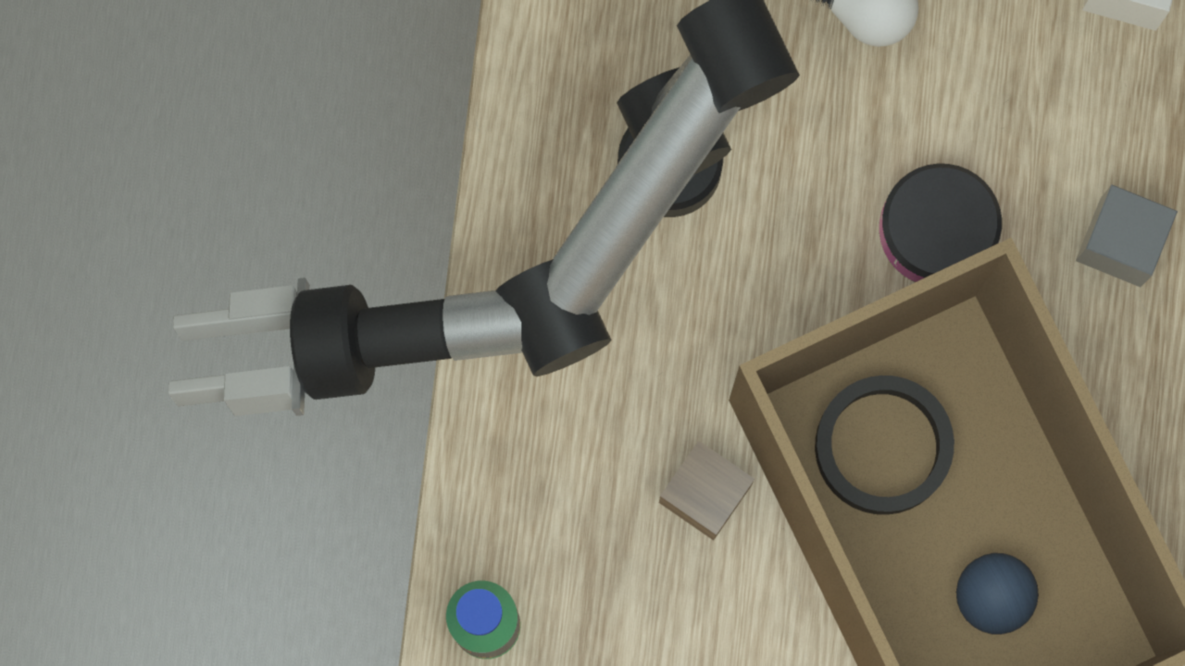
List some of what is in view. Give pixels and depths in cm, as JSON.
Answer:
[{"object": "cube", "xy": [1126, 236], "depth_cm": 214.8}, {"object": "block", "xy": [705, 490], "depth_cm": 212.4}]

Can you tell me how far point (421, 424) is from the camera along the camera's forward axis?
2906 millimetres

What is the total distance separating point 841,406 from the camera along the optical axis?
215.3 centimetres

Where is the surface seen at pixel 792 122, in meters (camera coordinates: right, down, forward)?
(0.144, -0.152, 2.213)

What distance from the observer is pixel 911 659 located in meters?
2.149

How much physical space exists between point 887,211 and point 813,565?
0.257 m

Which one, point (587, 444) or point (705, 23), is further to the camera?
point (587, 444)

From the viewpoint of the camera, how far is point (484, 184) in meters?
2.206

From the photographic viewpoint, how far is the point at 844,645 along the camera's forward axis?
7.066ft

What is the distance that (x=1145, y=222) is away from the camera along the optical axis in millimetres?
2150

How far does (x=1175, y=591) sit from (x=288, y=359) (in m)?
1.150

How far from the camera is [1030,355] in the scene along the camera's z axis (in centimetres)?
209.7

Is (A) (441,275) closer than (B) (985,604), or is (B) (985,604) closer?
(B) (985,604)

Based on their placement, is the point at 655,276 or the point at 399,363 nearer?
the point at 399,363

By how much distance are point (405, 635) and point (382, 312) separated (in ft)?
0.824

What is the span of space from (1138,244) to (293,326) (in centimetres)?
59.5

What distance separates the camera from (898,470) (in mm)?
2170

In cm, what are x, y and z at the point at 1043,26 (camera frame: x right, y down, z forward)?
(32.8, -22.3, 222.4)
